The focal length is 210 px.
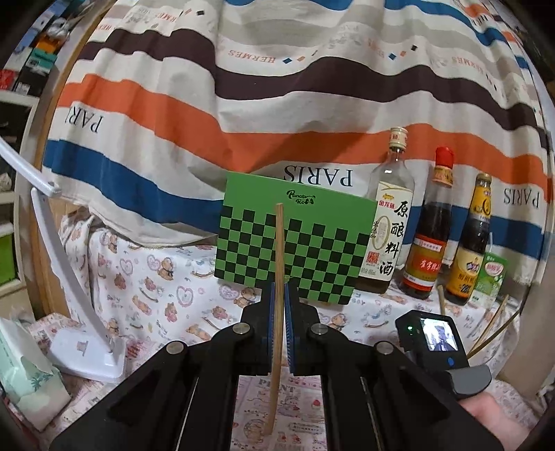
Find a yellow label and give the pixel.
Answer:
(465,267)

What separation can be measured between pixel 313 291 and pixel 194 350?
0.655 ft

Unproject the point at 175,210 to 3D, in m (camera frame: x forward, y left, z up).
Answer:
(0.306, 0.158, 0.033)

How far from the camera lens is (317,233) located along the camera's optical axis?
0.23 m

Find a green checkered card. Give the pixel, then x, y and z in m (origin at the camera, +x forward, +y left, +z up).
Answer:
[312, 222], at (0.232, -0.040, 0.010)

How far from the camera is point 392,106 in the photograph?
0.30m

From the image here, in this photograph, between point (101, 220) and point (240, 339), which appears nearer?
point (240, 339)

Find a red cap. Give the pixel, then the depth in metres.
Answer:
(444, 156), 0.256 metres

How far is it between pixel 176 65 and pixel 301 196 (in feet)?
0.91

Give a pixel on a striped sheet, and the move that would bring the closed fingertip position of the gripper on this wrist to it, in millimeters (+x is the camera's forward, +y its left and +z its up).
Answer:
(242, 86), offset (163, 56, 278)

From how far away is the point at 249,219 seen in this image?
239mm

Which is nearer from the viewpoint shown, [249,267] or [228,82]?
[249,267]

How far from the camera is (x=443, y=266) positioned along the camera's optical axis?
319 millimetres

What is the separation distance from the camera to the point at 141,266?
0.30 m

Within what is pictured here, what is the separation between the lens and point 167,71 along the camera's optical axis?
0.733ft

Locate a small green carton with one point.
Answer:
(491, 277)

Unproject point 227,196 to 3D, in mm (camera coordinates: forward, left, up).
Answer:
(237, 57, 40)

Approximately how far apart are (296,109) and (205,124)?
13.2 cm

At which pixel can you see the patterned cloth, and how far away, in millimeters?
(167,291), 299 millimeters

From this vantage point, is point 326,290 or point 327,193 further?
point 326,290

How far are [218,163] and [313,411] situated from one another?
1.244 feet

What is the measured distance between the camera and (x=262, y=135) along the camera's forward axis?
0.29 m

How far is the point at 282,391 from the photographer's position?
0.24m
